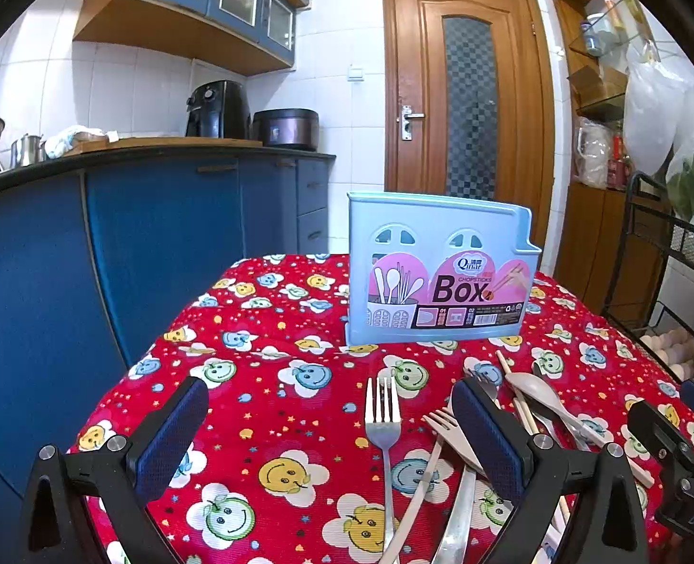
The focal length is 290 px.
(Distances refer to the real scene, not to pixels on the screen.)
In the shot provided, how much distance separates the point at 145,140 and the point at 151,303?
32.7 centimetres

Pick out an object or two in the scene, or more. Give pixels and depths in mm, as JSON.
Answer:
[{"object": "light blue utensil box", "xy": [439, 273], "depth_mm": 235}, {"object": "metal fork", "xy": [383, 421], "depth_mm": 182}, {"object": "beige fork", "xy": [451, 438], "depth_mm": 149}, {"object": "wooden door", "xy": [467, 92], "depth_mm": 1118}]

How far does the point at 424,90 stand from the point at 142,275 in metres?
1.375

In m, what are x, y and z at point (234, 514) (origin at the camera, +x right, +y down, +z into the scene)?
(-0.056, 0.118, 0.107)

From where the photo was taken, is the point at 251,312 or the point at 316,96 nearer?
the point at 251,312

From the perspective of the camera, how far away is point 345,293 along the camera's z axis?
0.387m

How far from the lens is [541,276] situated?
45.0 centimetres

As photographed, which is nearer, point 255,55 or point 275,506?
point 275,506

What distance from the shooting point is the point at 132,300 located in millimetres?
459

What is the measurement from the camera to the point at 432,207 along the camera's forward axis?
21.9 cm

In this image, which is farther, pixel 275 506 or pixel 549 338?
pixel 549 338

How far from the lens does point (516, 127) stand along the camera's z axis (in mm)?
1116

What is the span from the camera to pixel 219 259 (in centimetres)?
72.4

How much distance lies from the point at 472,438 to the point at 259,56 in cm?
156.3

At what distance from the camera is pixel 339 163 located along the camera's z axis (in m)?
1.428

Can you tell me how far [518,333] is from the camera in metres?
0.278

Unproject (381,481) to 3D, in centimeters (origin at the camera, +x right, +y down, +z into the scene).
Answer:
(2.1, 11.1, 13.6)

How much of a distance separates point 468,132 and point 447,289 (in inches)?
51.16
